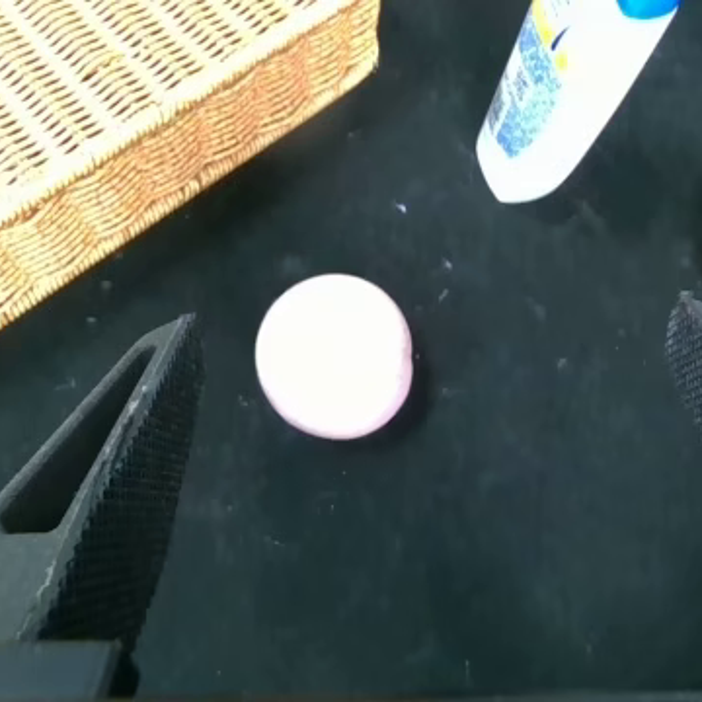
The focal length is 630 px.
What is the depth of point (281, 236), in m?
0.307
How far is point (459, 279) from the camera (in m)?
0.309
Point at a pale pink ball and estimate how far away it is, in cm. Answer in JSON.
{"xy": [332, 334], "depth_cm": 25.7}
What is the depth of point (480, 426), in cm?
28.8
